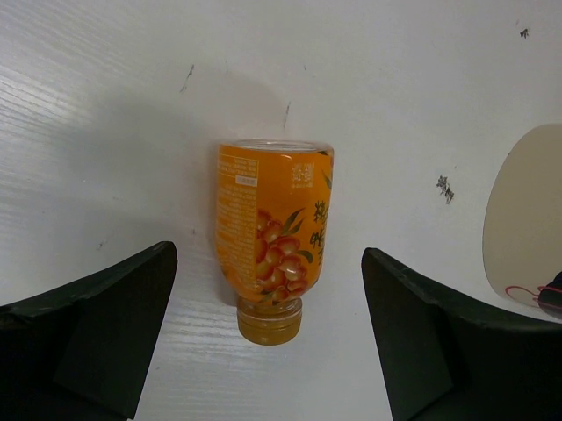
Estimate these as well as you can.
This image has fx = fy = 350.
1. What's the camera depth reading for the orange bottle at <273, 232>, in centimetres? Round it. Number only.
17
2. What's the camera depth reading for the surface at <16, 43>, in centimetres? Round it. Number only.
15
3. What's the camera depth reading for the surface at <356, 219>, in centimetres? Round it. Number only.
27
4. What's the camera depth reading for the surface at <399, 367>, in centimetres? Round it. Number only.
10
5. What's the camera depth reading for the surface at <307, 187>, in centimetres? Round it. Number only.
17
6. What's the camera depth reading for the surface at <150, 302>, in centimetres? Round it. Number only.
12
7. How far do you reckon the orange bottle at <273, 232> is from the surface at <507, 224>, in centimetres? Round it. Number only.
27
